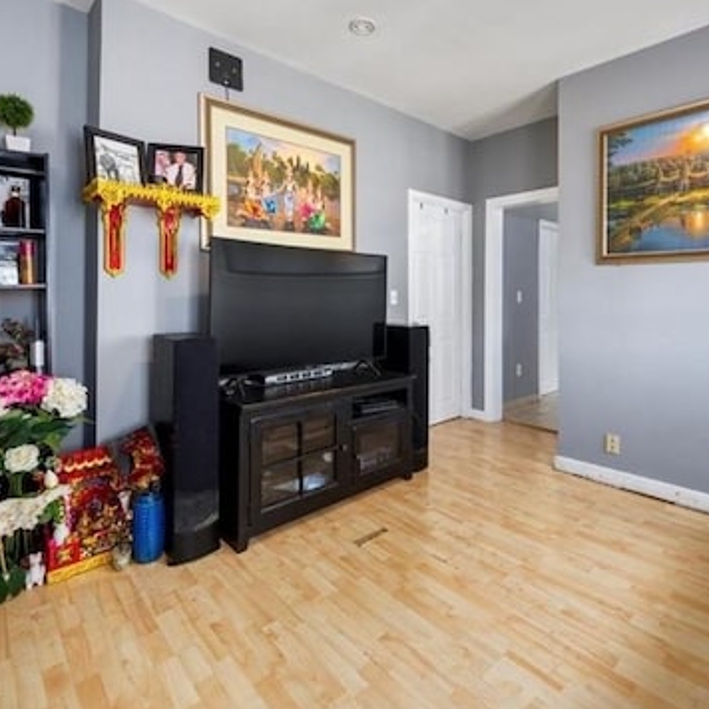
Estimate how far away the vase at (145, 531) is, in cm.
205.7
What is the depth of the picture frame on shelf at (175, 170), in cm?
239.8
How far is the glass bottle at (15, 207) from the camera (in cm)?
211.9
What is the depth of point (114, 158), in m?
2.207
